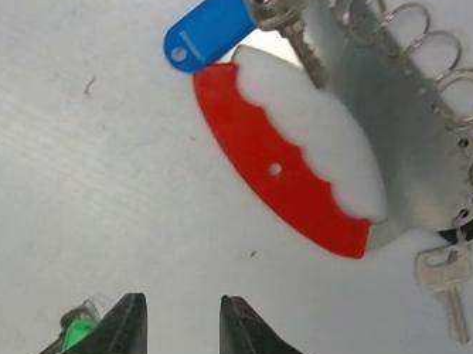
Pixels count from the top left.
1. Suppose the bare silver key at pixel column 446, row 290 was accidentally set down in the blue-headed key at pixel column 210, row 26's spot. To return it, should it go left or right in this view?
right
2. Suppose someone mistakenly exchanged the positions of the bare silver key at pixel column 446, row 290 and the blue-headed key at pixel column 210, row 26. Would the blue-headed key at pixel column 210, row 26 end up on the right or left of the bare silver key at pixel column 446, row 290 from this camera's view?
right
